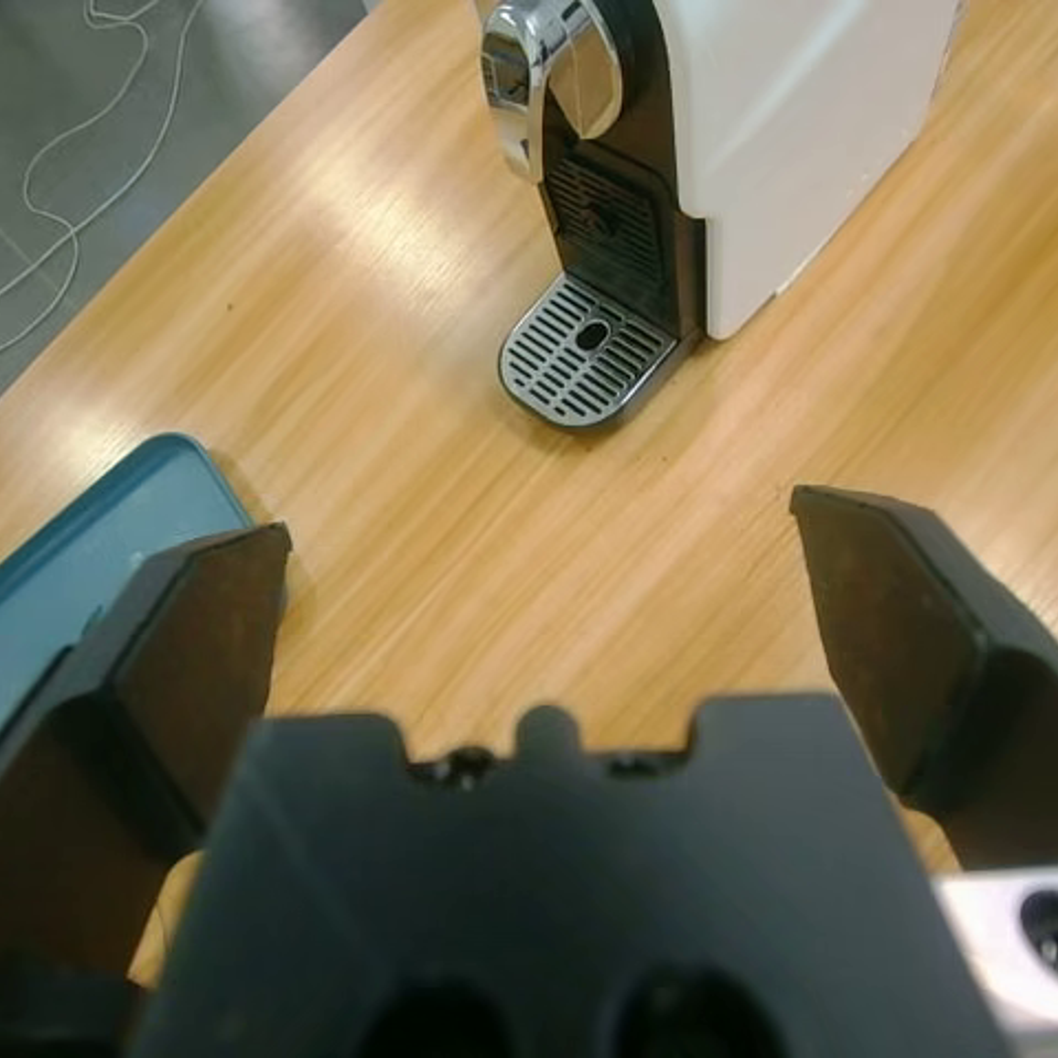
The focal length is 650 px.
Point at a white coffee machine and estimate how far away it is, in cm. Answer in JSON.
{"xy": [697, 142], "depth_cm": 22.8}
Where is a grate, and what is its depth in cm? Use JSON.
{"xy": [576, 362], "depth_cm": 35.3}
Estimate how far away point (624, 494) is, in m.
0.353
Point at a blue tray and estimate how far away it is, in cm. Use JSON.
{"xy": [164, 497], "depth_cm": 42.4}
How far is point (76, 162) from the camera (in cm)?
183.3
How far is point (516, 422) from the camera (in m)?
0.381
